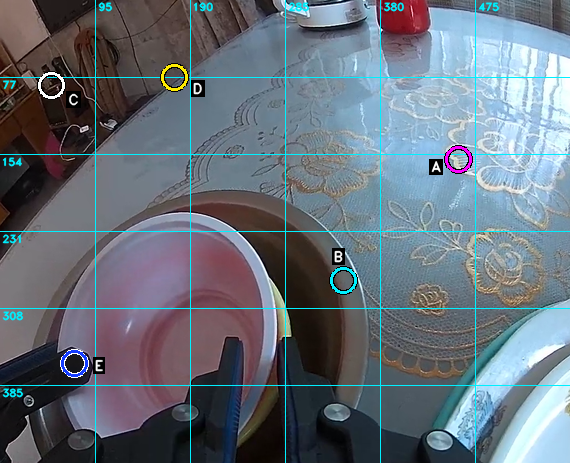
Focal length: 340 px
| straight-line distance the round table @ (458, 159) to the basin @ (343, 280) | 6.9 inches. |
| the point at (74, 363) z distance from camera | 4.8 inches. |
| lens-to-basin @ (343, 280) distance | 5.2 inches. |
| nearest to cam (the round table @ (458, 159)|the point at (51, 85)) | The round table @ (458, 159). |
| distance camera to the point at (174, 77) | 57.1 inches. |
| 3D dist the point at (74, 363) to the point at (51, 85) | 96.1 inches. |
